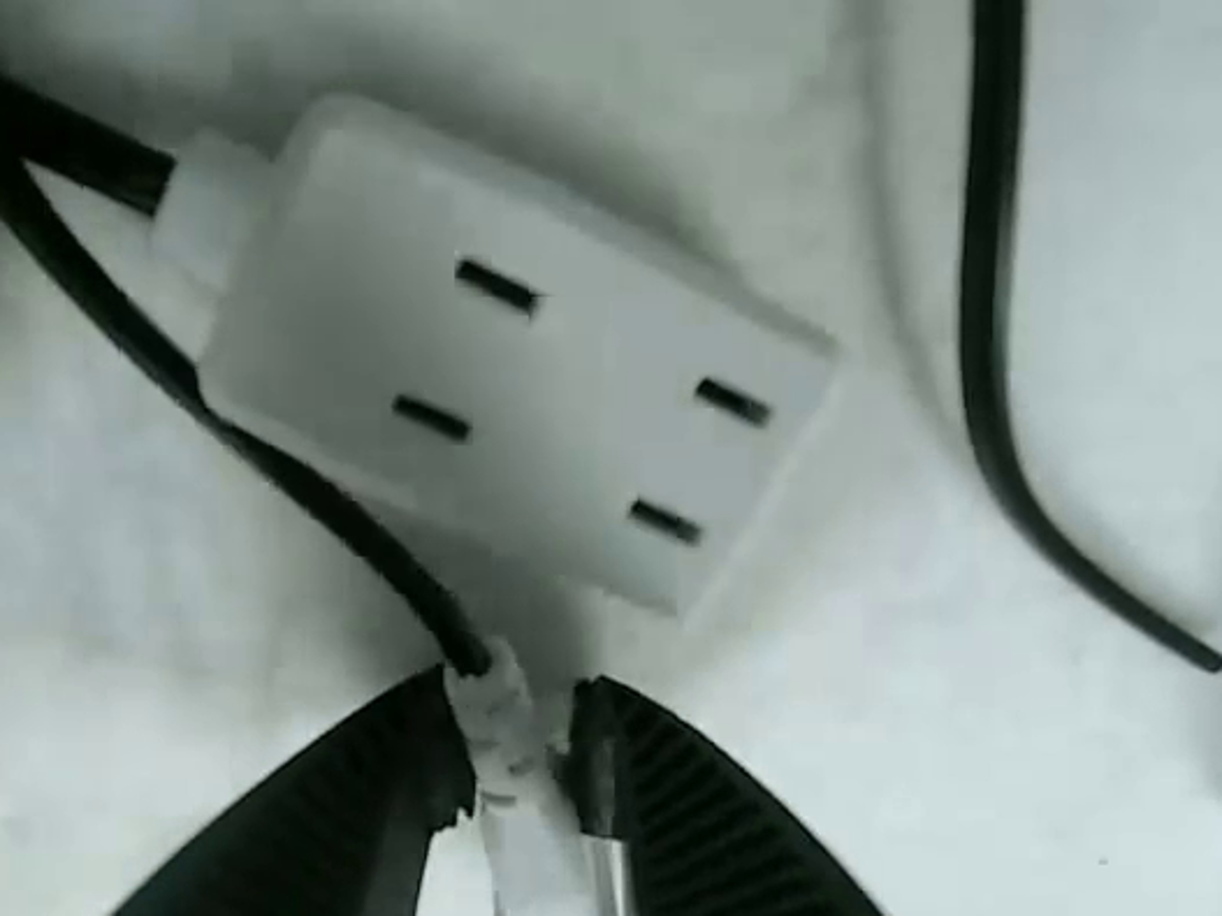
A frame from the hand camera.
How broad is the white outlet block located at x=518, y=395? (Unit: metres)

0.032m

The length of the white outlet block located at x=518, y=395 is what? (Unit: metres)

0.054m

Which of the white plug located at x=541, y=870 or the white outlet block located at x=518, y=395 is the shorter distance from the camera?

the white outlet block

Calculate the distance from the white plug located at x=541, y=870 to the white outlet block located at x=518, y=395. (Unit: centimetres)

6.0cm

